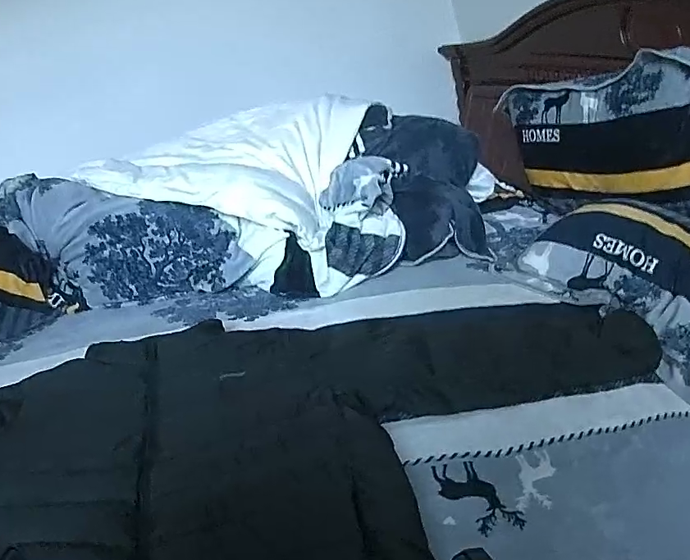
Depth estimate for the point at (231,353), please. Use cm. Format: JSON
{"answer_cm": 68.5}
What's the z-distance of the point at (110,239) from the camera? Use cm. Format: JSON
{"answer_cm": 95.0}
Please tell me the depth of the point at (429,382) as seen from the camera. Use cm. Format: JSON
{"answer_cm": 62.2}
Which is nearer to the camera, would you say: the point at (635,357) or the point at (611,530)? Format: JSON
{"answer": "point at (611,530)"}
